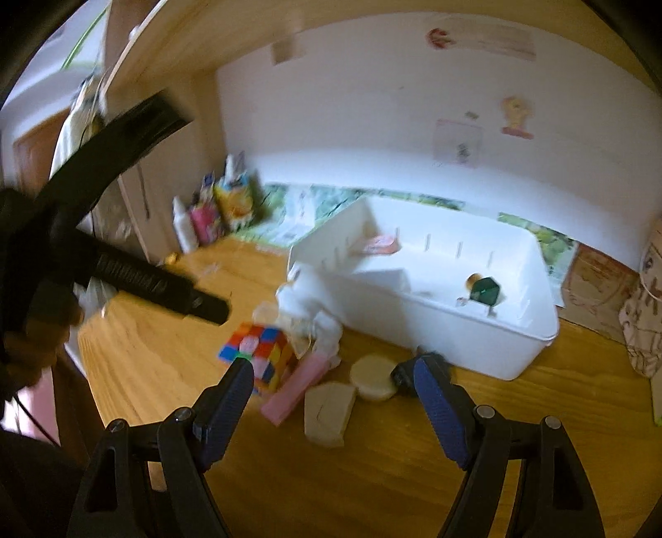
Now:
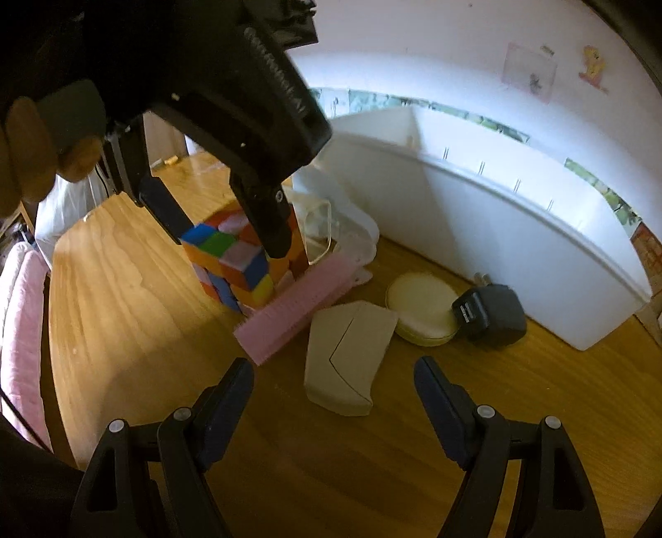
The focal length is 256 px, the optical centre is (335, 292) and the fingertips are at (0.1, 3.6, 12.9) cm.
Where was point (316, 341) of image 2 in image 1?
[309, 408]
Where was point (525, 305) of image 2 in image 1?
[452, 360]
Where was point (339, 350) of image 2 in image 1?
[322, 411]
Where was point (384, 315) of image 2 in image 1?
[347, 388]
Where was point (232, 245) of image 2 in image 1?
[253, 361]
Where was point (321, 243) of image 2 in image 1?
[304, 340]
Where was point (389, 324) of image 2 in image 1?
[350, 393]
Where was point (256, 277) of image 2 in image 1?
[269, 376]
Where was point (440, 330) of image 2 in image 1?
[384, 391]
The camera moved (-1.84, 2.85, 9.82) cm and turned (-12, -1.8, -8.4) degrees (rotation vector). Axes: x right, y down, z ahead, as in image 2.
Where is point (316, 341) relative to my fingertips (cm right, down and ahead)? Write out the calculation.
In image 1: (309, 408)
Lens distortion: too large to triangulate
Estimated depth ~ 12.3 cm
Right of the camera = (x - centre x) * depth / focal length = (316 - 335) * 12.3 / 256 = -0.9 cm
Down from the camera = (y - centre y) * depth / focal length = (341 - 292) * 12.3 / 256 = 2.4 cm
Offset = (right, down, depth) - fingertips = (-0.9, 2.4, 12.3) - (0.1, 3.6, 12.9) = (-1.0, -1.2, -0.6) cm
If I closed now, would that point be between the fingertips? maybe
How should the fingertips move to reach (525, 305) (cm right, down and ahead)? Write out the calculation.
In image 1: (452, 360)
Lens distortion: too large to triangulate
Estimated depth ~ 15.5 cm
Right of the camera ~ 14.4 cm
Down from the camera ~ 1.0 cm
Offset = (right, down, depth) - fingertips = (14.4, 1.0, 15.5) - (0.1, 3.6, 12.9) = (14.3, -2.6, 2.6) cm
If I closed now, would that point be between the fingertips? no
